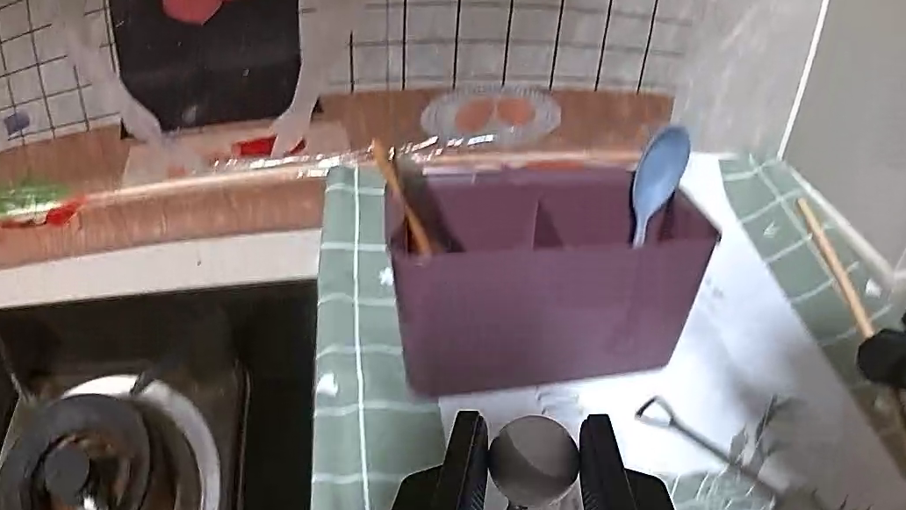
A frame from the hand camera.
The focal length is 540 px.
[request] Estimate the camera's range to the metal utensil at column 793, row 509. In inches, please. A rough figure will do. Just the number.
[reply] 11
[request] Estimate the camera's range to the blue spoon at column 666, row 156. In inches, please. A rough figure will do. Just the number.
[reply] 13
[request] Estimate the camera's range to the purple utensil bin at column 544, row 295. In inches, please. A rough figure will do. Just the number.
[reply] 11
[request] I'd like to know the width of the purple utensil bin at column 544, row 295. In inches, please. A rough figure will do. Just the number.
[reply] 7
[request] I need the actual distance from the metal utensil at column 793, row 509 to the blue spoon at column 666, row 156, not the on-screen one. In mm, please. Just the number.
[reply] 239
